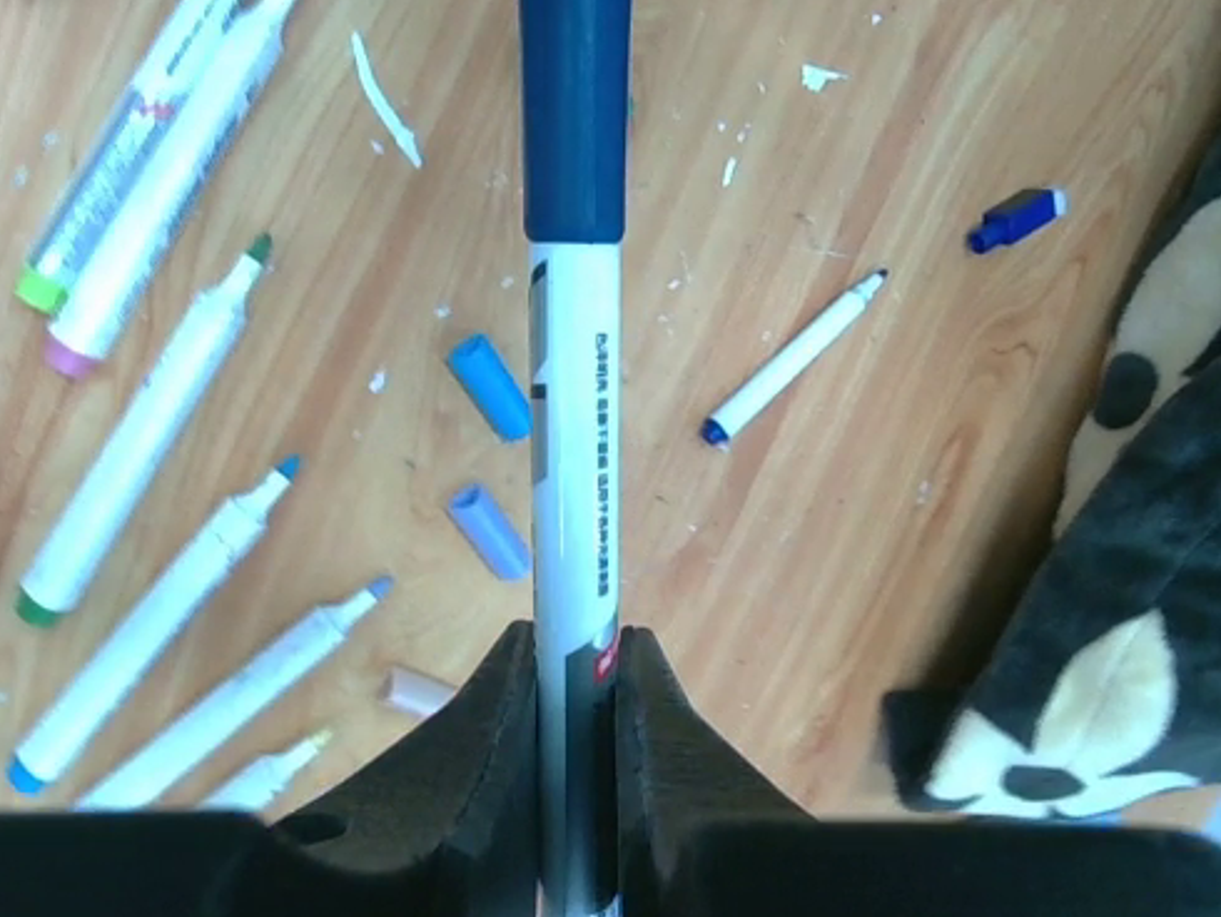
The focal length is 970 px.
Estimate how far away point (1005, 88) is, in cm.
33.8
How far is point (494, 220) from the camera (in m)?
0.270
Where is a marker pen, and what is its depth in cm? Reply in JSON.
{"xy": [143, 232], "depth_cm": 22.3}
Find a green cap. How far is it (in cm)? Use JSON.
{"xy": [38, 290], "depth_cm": 21.8}
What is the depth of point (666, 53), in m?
0.278
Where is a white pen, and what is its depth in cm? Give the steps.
Position in the image: (836, 320)
Edge pixels: (705, 441), (886, 269)
Apparent span = √((886 - 705)² + (441 - 269)²) = 250 px
Physical span ≈ 8.8 cm
Distance = focal length · physical span / apparent span = 970 · 8.8 / 250 = 34.1 cm
